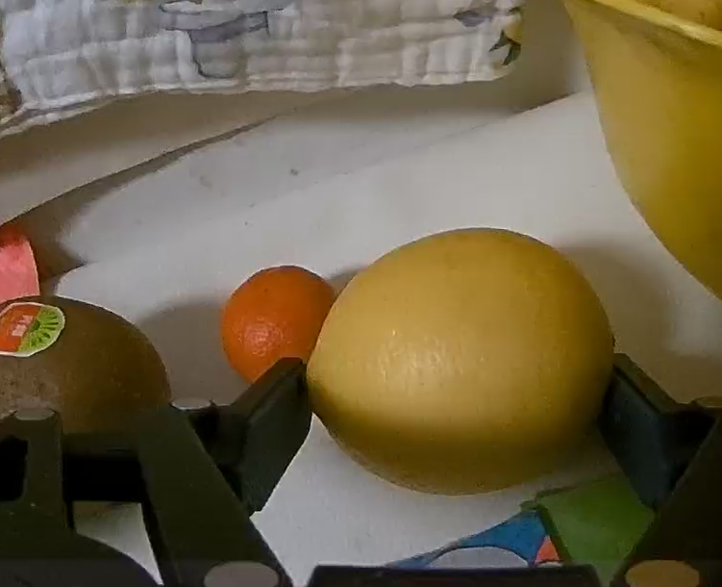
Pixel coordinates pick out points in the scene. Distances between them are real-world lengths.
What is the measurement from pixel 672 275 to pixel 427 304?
0.095 m

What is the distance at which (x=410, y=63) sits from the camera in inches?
8.21

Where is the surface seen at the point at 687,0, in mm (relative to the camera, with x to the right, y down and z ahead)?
(71, -63, 136)

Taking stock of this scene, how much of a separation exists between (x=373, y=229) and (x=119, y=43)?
97 mm

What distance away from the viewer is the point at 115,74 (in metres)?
0.189

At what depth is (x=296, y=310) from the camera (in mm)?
182

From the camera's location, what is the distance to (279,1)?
0.182 meters

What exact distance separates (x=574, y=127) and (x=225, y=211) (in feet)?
0.413

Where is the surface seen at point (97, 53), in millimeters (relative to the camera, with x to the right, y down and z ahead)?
(-75, -64, 183)

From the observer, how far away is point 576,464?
0.503 ft

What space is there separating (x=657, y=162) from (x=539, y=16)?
0.339ft

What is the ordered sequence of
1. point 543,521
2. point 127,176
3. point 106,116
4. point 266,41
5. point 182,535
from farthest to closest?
1. point 127,176
2. point 106,116
3. point 266,41
4. point 543,521
5. point 182,535

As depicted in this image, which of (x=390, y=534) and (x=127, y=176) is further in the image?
(x=127, y=176)

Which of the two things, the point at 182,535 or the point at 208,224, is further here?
the point at 208,224

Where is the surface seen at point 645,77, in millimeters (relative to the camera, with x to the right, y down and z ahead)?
(51, -38, 118)

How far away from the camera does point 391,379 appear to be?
122mm

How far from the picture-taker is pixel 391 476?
0.131 metres

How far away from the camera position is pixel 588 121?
0.235 m

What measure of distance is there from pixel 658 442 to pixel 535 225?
0.115 metres

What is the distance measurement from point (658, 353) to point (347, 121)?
130mm

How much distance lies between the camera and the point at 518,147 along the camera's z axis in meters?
0.237

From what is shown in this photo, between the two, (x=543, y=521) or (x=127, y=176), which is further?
(x=127, y=176)

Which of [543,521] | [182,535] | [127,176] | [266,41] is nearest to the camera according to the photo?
[182,535]
